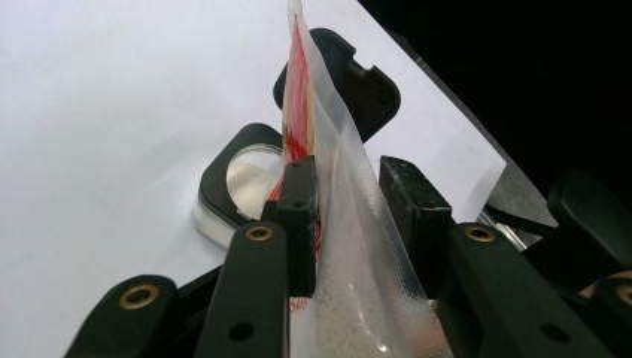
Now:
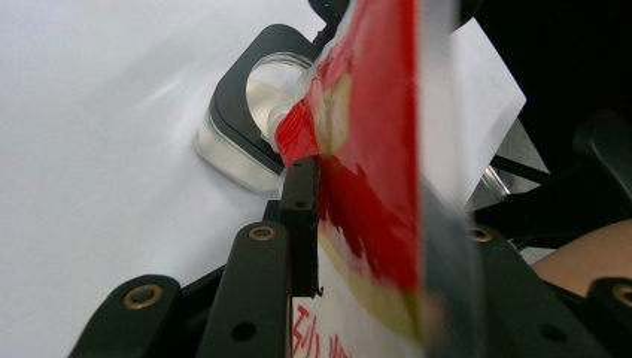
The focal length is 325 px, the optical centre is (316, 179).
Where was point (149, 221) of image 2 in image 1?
hidden
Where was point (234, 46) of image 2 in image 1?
[230, 136]
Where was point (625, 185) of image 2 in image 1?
[604, 242]
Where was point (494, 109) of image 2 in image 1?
[474, 174]
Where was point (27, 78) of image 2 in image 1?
[65, 171]
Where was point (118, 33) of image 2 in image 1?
[137, 132]
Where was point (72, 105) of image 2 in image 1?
[96, 190]
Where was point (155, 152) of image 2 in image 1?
[159, 226]
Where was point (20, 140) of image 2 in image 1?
[53, 221]
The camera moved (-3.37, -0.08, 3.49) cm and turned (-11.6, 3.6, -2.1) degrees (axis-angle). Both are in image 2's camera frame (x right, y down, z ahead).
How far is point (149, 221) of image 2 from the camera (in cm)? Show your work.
Match in image 1: hidden, so can't triangulate
Estimated depth: about 20.8 cm
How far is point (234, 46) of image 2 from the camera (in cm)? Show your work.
Match in image 1: (230, 136)
Lens distortion: small
Without the rotation = (230, 136) rotated by (11.6, -3.6, 2.1) degrees = (206, 61)
Disparity in x = 206 - 234 = -28 px
Pixels from centre = 206 - 316 = -110 px
Depth = (focal length * move right - pixels from centre * move ahead) / disparity = (325 * (-3.37) - (-110) * 3.49) / (-28) = (-1095.25 - (-383.9)) / (-28) = -711.35 / (-28) = 25.4 cm
